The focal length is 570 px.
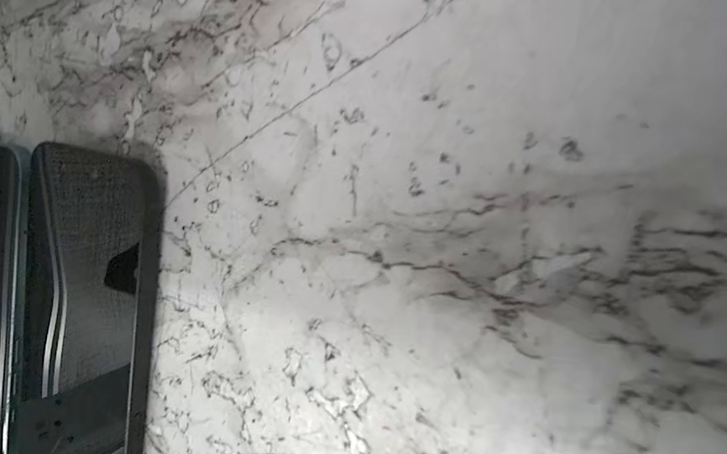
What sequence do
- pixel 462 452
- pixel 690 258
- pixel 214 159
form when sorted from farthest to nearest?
pixel 214 159
pixel 462 452
pixel 690 258

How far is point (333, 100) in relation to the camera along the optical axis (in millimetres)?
164

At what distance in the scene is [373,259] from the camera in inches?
6.33

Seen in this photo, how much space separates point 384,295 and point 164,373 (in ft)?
0.310

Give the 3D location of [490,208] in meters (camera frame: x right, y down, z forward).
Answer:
(0.030, -0.004, 0.147)

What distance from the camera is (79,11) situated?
0.213 meters

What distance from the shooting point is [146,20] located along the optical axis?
0.197 meters

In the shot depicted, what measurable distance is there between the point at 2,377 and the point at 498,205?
0.224 meters

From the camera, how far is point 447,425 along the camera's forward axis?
0.505 ft

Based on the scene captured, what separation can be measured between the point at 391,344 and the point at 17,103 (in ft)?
0.644

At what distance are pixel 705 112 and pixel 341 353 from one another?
0.339ft

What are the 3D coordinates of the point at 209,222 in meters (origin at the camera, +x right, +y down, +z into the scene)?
(-0.054, -0.001, 0.188)

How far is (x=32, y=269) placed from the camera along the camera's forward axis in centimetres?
22.2

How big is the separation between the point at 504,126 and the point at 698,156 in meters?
0.039

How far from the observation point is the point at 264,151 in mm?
176

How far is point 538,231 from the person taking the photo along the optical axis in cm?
14.2

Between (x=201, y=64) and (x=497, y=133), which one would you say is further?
(x=201, y=64)

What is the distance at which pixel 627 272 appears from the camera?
0.441 feet

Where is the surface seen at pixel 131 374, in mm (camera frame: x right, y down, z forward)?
(-87, 51, 198)

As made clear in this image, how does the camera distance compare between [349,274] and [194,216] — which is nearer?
[349,274]

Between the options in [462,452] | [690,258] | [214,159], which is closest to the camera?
[690,258]

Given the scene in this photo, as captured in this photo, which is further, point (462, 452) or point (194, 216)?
point (194, 216)

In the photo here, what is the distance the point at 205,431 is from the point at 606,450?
126mm
